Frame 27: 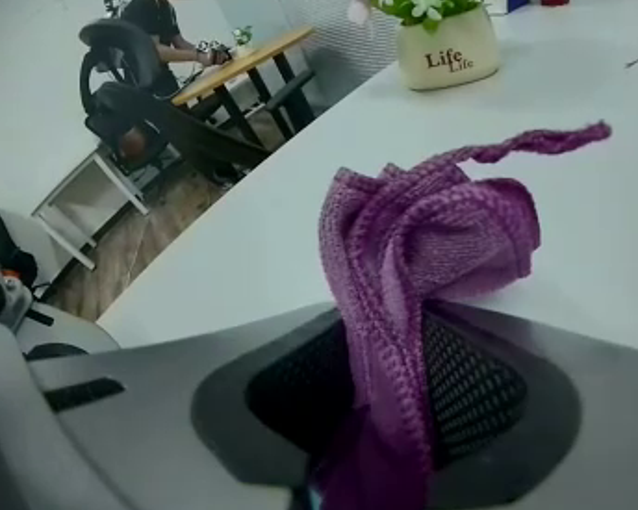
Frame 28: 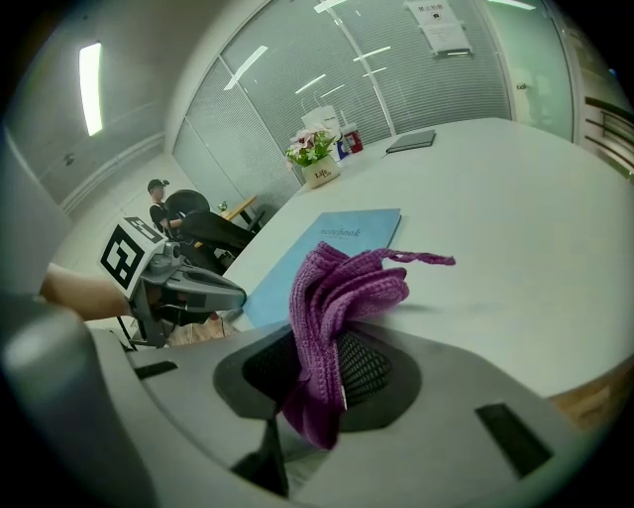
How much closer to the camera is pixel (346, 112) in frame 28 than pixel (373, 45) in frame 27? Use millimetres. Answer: 383 millimetres
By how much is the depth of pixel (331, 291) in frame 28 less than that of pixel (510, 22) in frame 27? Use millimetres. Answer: 188 millimetres
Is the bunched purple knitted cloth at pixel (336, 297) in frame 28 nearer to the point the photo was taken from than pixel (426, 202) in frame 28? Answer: yes
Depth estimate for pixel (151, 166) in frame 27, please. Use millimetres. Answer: ~2944 millimetres
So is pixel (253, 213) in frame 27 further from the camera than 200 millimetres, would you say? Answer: yes
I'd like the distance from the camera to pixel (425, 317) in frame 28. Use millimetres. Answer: ~92 millimetres
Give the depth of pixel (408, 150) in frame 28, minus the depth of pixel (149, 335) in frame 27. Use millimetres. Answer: 136 millimetres
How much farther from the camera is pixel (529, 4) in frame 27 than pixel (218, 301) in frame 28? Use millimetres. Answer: 141 millimetres
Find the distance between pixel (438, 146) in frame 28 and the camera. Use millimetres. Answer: ~306 millimetres
